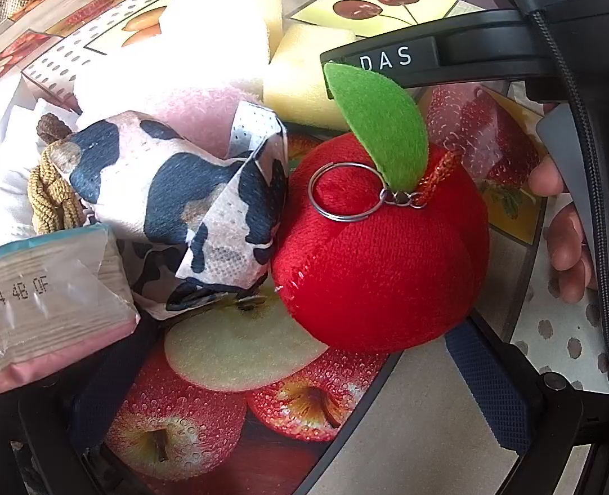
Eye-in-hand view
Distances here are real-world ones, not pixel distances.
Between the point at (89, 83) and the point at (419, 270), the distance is 149mm.
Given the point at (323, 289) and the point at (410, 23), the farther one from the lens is the point at (410, 23).
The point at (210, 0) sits 129mm from the camera.
